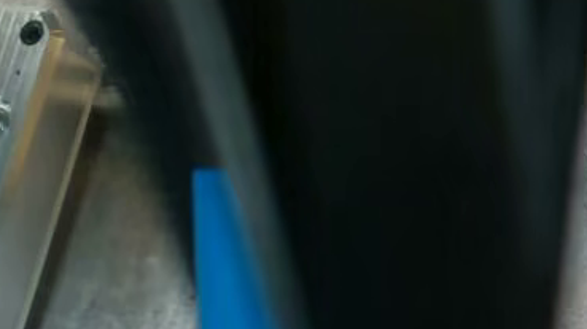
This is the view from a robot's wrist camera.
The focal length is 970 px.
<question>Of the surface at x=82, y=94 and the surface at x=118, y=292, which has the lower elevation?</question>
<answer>The surface at x=118, y=292</answer>
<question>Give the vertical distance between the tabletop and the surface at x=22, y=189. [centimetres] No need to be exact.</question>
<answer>Around 5 cm</answer>
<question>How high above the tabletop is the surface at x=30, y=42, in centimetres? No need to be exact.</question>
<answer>Around 5 cm</answer>
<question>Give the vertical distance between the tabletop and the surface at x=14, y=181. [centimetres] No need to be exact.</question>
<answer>Around 5 cm</answer>
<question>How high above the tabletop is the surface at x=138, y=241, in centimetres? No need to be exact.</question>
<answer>Around 0 cm</answer>
